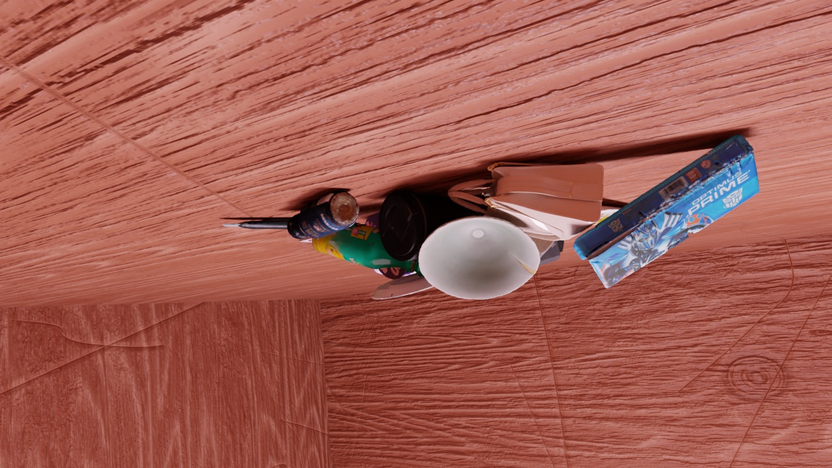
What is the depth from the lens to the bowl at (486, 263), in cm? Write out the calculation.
Edge pixels: (418, 257), (540, 257)
Actual span parallel to the image plane ≈ 18.0 cm
Span in pixels = 540 − 418 = 122 px
Focal length ≈ 600 px
Depth = focal length × actual span ÷ span in pixels = 600 × 18.0 ÷ 122 = 88.5 cm
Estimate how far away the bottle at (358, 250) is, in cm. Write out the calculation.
Edge pixels: (320, 238), (418, 273)
Actual span parallel to the image plane ≈ 17.5 cm
Span in pixels = √((418 − 320)² + (273 − 238)²) = 104 px
Depth = focal length × actual span ÷ span in pixels = 600 × 17.5 ÷ 104 = 101.0 cm
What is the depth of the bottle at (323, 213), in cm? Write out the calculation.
Edge pixels: (290, 235), (357, 201)
Actual span parallel to the image plane ≈ 11.3 cm
Span in pixels = √((357 − 290)² + (235 − 201)²) = 75 px
Depth = focal length × actual span ÷ span in pixels = 600 × 11.3 ÷ 75 = 90.4 cm
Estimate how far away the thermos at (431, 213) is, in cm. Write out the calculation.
Edge pixels: (378, 214), (481, 214)
Actual span parallel to the image plane ≈ 16.3 cm
Span in pixels = 481 − 378 = 103 px
Depth = focal length × actual span ÷ span in pixels = 600 × 16.3 ÷ 103 = 95.0 cm
